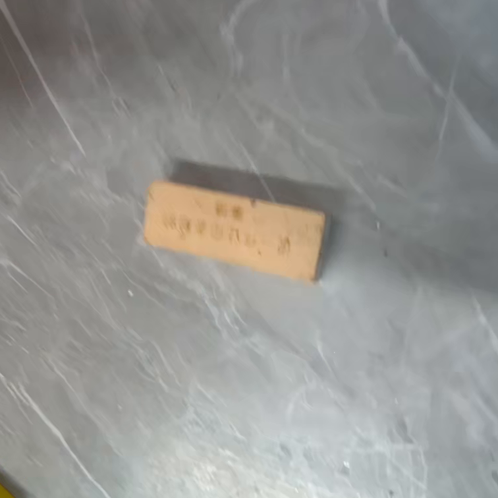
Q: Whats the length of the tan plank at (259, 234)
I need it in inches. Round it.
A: 3
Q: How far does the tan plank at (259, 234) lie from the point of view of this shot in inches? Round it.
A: 7
